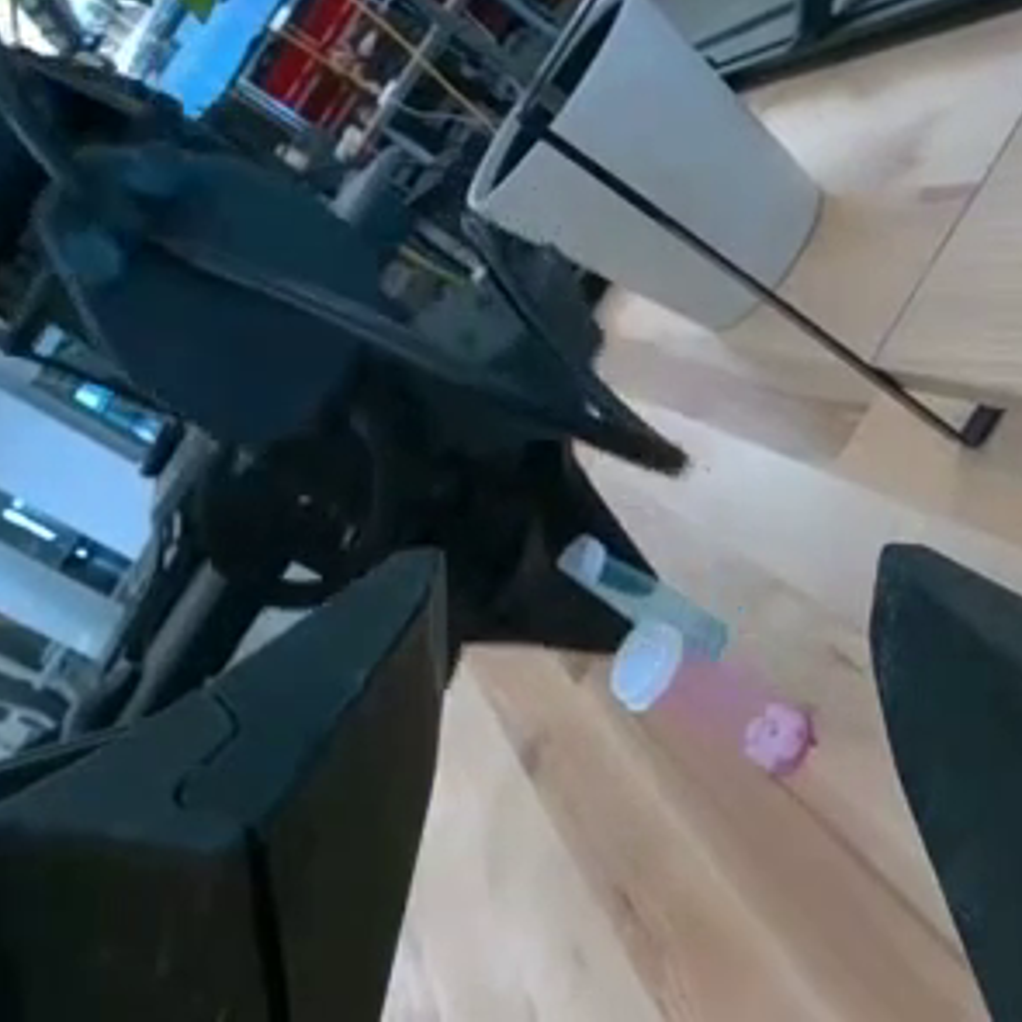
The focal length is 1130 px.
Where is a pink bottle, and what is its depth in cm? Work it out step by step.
Position in the image: (677, 687)
Edges: (618, 652), (807, 746)
Size in the image = √((807 - 618)² + (746 - 652)²) = 211 px
Actual size ≈ 6.8 cm
Distance from the camera = focal length · actual size / size in the image = 1130 · 6.8 / 211 = 36.4 cm
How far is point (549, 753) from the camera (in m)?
0.495
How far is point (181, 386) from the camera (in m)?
0.262
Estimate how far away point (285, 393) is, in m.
0.281
